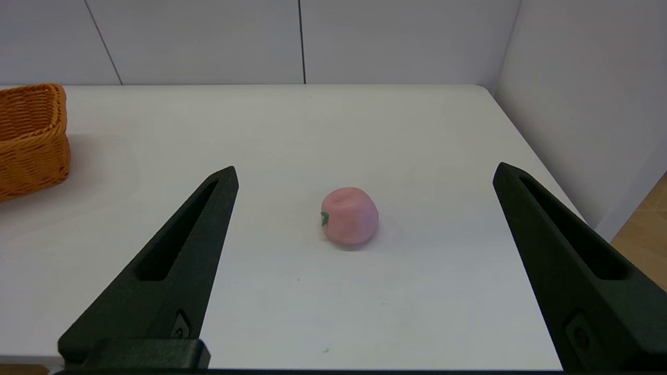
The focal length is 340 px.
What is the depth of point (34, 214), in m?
0.41
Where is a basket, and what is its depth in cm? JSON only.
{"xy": [32, 138], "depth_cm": 40.7}
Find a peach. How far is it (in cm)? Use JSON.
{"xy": [349, 215], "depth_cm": 32.7}
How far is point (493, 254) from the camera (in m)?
0.34
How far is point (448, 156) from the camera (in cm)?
47.6
